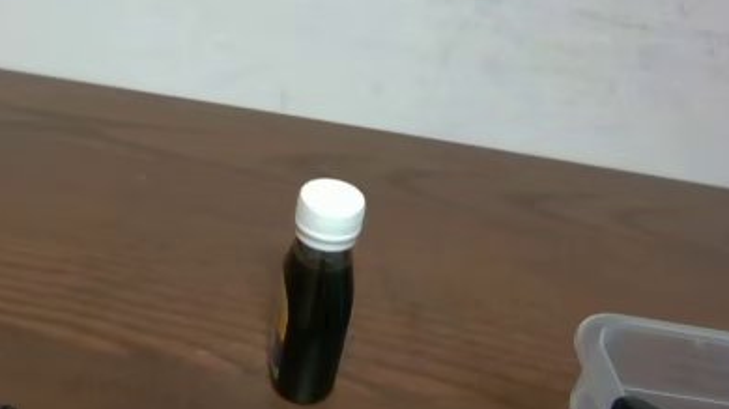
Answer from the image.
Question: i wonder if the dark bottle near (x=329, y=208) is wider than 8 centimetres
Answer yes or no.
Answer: No.

